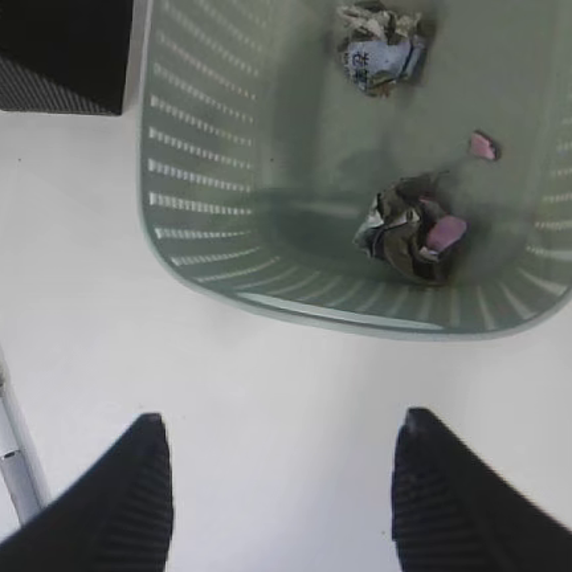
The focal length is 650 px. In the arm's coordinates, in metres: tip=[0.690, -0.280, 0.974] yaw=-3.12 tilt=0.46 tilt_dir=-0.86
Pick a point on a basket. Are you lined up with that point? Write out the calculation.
Basket: pixel (387, 311)
Going straight down, the gripper lands at: (387, 320)
Offset right in the picture ~ 0.007 m
Offset up in the picture ~ 0.011 m
Picture right, in the arm's axes = (cos(yaw), sin(yaw)) = (cos(-3.12), sin(-3.12)) = (-1.000, -0.022)
Picture up, in the arm's axes = (-sin(yaw), cos(yaw)) = (0.022, -1.000)
Move = offset right * picture right + offset up * picture up = 0.007 * (-1.000, -0.022) + 0.011 * (0.022, -1.000) = (-0.007, -0.011) m
Target = tip + move = (0.690, -0.280) + (-0.007, -0.011) = (0.683, -0.291) m
Length of the move = sqrt((-0.007)**2 + (-0.011)**2) = 0.013 m
Lined up (within 0.02 m)? 0.013 < 0.02, so yes
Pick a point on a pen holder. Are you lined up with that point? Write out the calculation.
Pen holder: pixel (3, 45)
Going straight down, the gripper lands at: (387, 320)
Offset right in the picture ~ -0.134 m
Offset up in the picture ~ 0.109 m
Picture right, in the arm's axes = (cos(yaw), sin(yaw)) = (cos(-3.12), sin(-3.12)) = (-1.000, -0.022)
Picture up, in the arm's axes = (-sin(yaw), cos(yaw)) = (0.022, -1.000)
Move = offset right * picture right + offset up * picture up = -0.134 * (-1.000, -0.022) + 0.109 * (0.022, -1.000) = (0.136, -0.106) m
Target = tip + move = (0.690, -0.280) + (0.136, -0.106) = (0.826, -0.386) m
Length of the move = sqrt(0.136**2 + (-0.106)**2) = 0.172 m
Lined up (within 0.02 m)? 0.172 >= 0.02, so no
